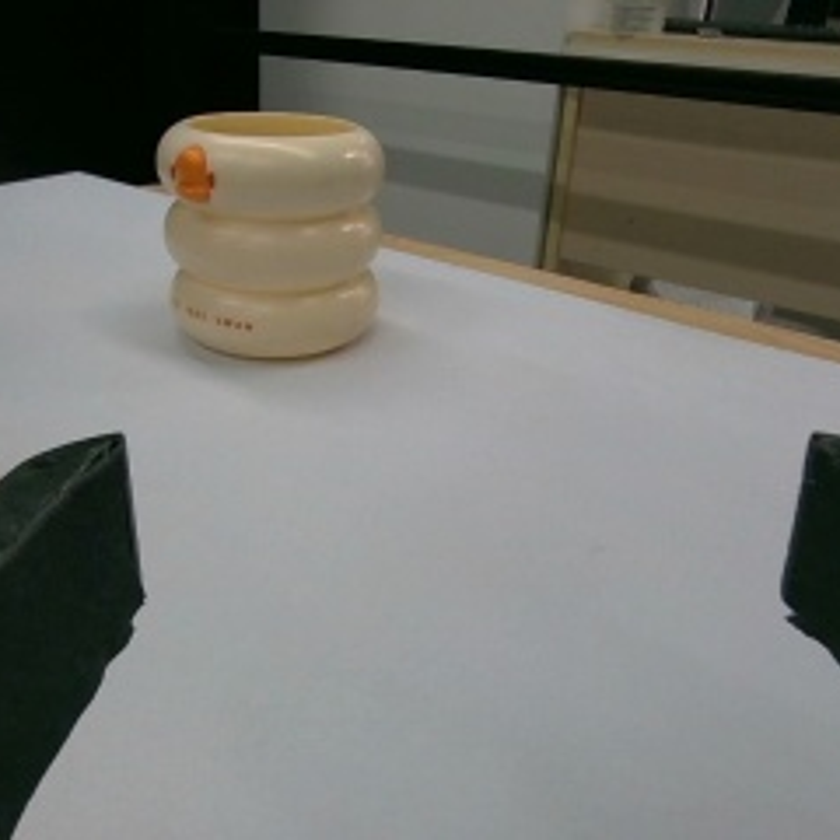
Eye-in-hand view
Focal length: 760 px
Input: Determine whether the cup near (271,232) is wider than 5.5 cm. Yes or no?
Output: Yes.
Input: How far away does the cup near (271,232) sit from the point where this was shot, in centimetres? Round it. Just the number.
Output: 32
